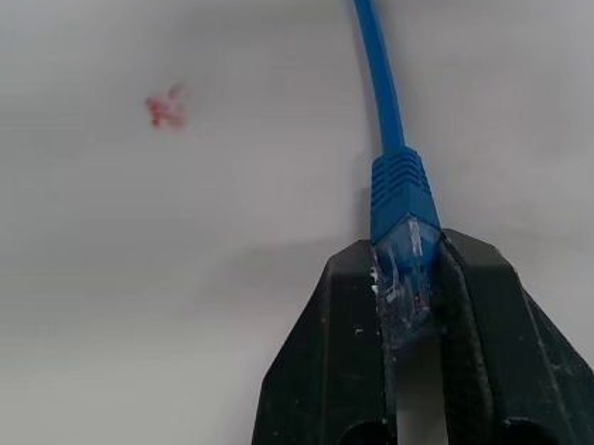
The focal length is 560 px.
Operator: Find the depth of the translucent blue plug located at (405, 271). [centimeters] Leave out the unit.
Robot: 9
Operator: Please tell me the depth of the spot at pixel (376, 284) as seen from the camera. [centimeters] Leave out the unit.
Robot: 8
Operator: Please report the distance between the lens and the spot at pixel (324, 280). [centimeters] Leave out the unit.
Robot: 8
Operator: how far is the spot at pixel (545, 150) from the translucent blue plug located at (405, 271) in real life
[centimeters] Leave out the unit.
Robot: 5
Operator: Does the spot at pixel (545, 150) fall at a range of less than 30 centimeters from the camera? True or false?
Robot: True
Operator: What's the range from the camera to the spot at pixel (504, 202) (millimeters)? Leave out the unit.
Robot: 111
